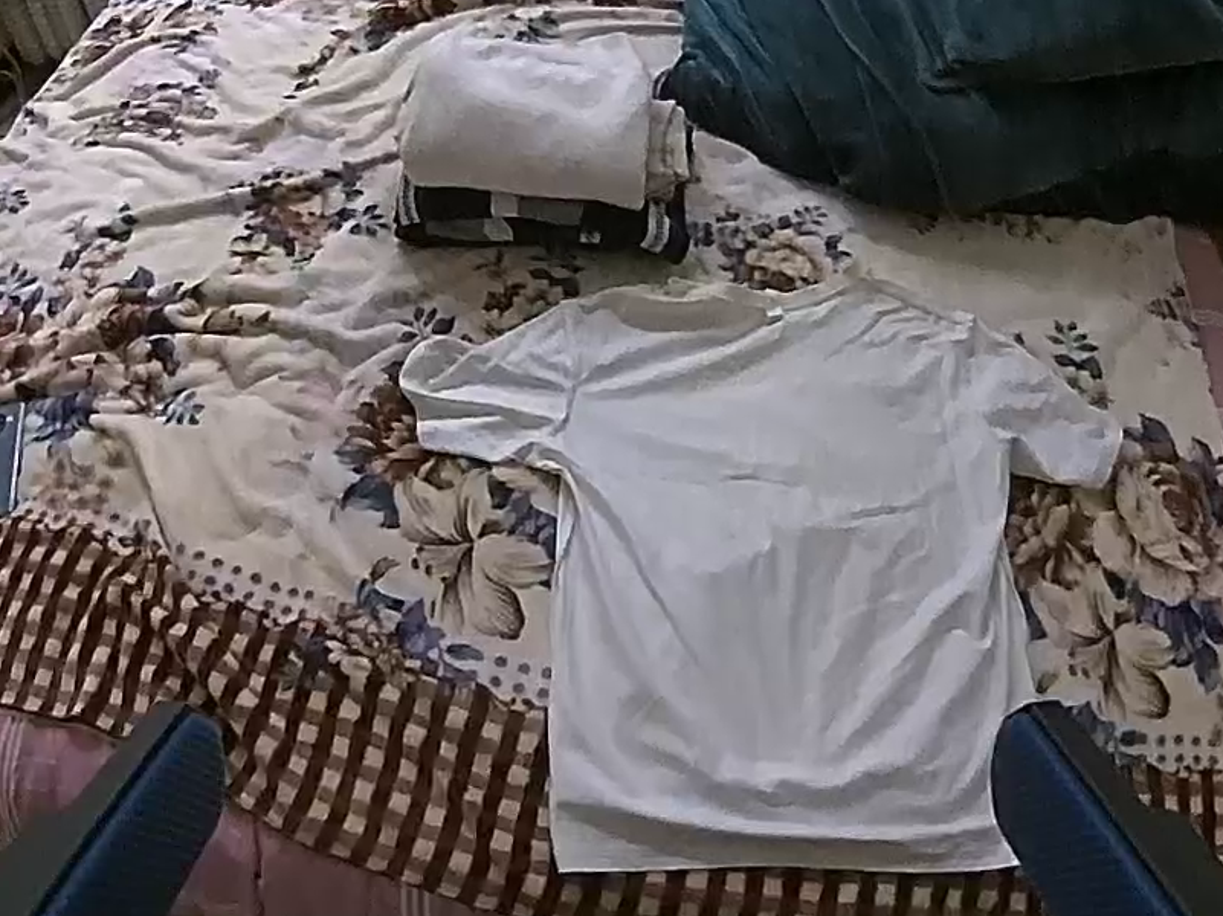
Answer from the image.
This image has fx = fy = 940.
Looking at the image, the white garment at <787, 606> is positioned relative to the white cloth at <522, 116> in this vertical direction: down.
With the white cloth at <522, 116> as the reference, the dark teal cloth at <794, 48> lies to the right in the picture.
Since the white cloth at <522, 116> won't move, the white garment at <787, 606> must go to the left in the image to meet it.
For the white garment at <787, 606> versus the dark teal cloth at <794, 48> in the camera frame, the vertical direction is down.
